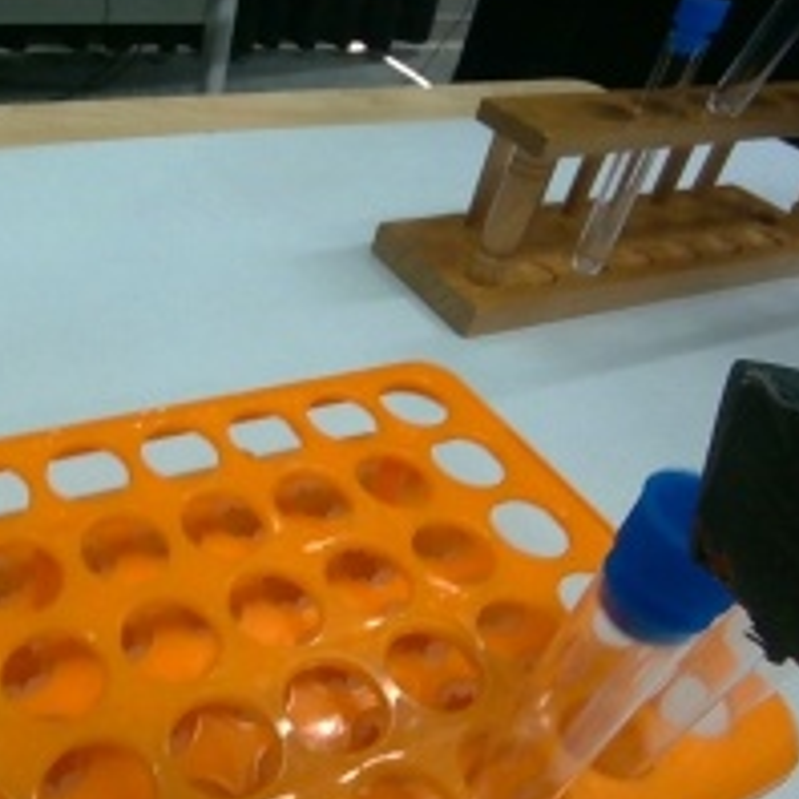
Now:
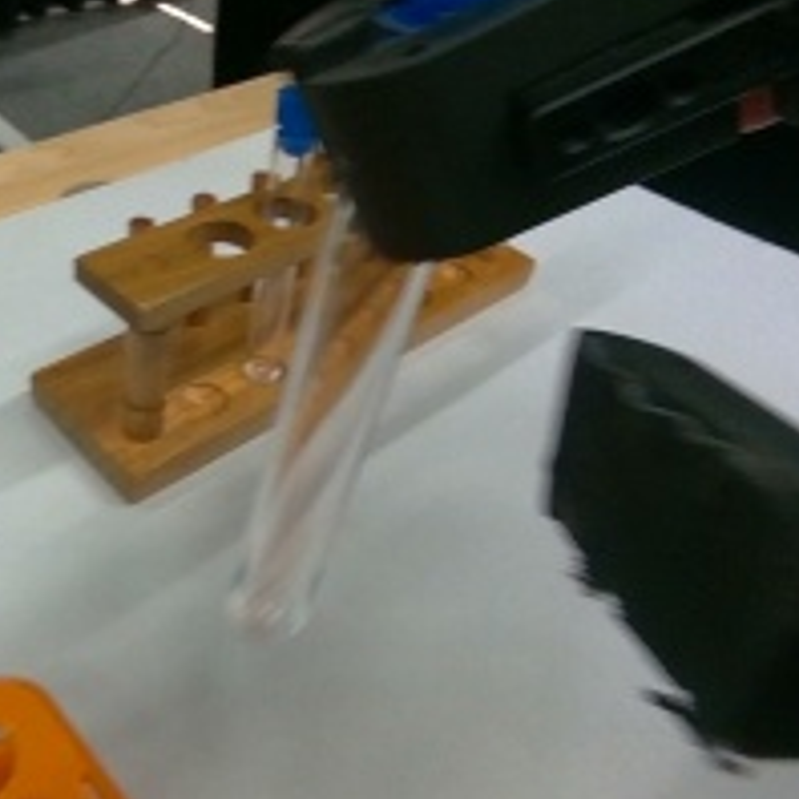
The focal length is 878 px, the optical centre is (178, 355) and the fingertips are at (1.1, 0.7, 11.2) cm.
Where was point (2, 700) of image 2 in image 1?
[429, 374]
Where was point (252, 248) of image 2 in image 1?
[634, 122]
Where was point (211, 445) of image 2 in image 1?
[540, 309]
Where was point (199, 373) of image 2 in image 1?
[534, 252]
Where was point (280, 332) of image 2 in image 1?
[606, 239]
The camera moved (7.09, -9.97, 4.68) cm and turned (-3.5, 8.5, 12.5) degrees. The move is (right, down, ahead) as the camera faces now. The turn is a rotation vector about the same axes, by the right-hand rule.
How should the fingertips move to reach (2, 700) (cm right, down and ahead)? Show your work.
Same point in image 1: (429, 374)
Lens distortion: small
Corrected for the turn = (429, 374) rotated by (3.5, -8.5, -12.5) degrees = (287, 282)
Parallax in y = 282 − 700 = -418 px
Pixels from centre = 282 − 355 = -73 px
Depth = (focal length × move down − pixels from centre × move ahead) / parallax = (878 × (-9.97) − (-73) × 4.68) / (-418) = (-8753.66 − (-341.64)) / (-418) = -8412.02 / (-418) = 20.1 cm
Right of the camera = (x − centre x) × depth / focal length = (2 − 178) × 20.1 / 878 = -4.0 cm
Down from the camera = (y − centre y) × depth / focal length = (700 − 355) × 20.1 / 878 = 7.9 cm
Offset = (right, down, depth) − fingertips = (-4.0, 7.9, 20.1) − (1.1, 0.7, 11.2) = (-5.1, 7.2, 8.9) cm
If I closed now, would that point be between the fingertips? no
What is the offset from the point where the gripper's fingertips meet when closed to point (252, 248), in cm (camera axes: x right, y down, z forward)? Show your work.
Same point in image 1: (634, 122)
Lens distortion: small
Corrected for the turn = (634, 122) rotated by (3.5, -8.5, -12.5) degrees = (425, 3)
Parallax in y = 3 − 248 = -245 px
Pixels from centre = 3 − 355 = -352 px
Depth = (focal length × move down − pixels from centre × move ahead) / parallax = (878 × (-9.97) − (-352) × 4.68) / (-245) = (-8753.66 − (-1647.36)) / (-245) = -7106.3 / (-245) = 29.0 cm
Right of the camera = (x − centre x) × depth / focal length = (252 − 178) × 29.0 / 878 = 2.4 cm
Down from the camera = (y − centre y) × depth / focal length = (248 − 355) × 29.0 / 878 = -3.5 cm
Offset = (right, down, depth) − fingertips = (2.4, -3.5, 29.0) − (1.1, 0.7, 11.2) = (1.3, -4.2, 17.8) cm
If I closed now, would that point be between the fingertips? no
